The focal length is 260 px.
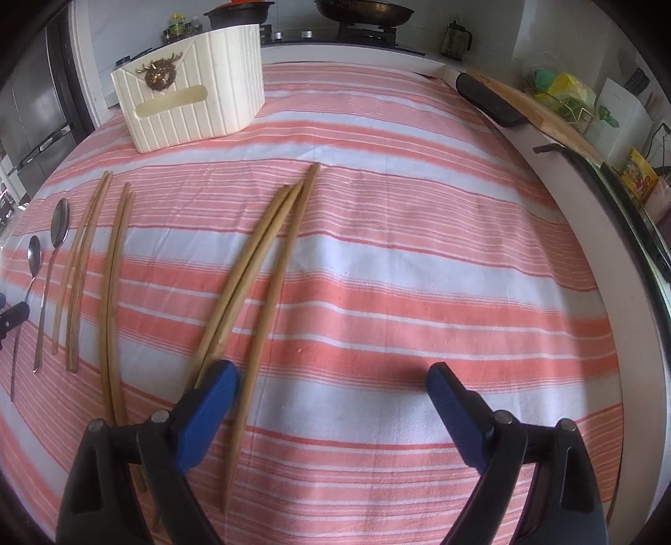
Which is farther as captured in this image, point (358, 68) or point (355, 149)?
point (358, 68)

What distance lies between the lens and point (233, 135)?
0.736 feet

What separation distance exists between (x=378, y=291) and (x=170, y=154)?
259mm

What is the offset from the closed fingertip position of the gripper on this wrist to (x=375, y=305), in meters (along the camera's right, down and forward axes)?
(0.022, -0.028, 0.003)

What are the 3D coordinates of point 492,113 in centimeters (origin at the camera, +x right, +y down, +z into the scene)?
(25.0, -27.4, 26.9)

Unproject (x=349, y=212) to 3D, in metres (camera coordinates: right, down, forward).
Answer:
(0.013, -0.051, 0.165)

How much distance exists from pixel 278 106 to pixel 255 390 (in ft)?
1.048

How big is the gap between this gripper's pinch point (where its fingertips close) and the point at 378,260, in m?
0.062

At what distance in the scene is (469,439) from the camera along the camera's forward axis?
0.067 m

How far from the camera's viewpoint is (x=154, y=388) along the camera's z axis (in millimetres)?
104

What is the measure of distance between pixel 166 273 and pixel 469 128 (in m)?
0.400

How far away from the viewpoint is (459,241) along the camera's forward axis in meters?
0.158

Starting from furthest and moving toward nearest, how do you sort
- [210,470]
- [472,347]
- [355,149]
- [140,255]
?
[355,149]
[140,255]
[472,347]
[210,470]

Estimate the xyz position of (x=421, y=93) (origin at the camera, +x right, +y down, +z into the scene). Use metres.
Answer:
(0.160, -0.349, 0.339)

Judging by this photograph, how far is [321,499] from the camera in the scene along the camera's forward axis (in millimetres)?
83

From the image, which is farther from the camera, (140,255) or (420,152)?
(420,152)

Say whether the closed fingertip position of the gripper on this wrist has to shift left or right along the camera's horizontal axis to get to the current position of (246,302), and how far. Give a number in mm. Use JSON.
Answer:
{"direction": "left", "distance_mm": 46}

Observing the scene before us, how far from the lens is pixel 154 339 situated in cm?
11.7

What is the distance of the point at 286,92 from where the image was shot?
0.976ft

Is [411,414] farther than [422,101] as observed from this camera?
No

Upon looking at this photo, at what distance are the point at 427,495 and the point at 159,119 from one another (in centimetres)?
38.0

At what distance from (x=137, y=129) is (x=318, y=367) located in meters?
0.322

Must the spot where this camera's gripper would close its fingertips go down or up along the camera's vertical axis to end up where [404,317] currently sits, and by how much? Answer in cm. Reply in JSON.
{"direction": "up", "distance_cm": 2.2}

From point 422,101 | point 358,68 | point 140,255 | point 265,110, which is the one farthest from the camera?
point 358,68

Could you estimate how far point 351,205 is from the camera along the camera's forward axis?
16.9 centimetres

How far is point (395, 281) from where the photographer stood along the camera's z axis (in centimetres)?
14.0

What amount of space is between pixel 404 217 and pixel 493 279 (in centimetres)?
7.3
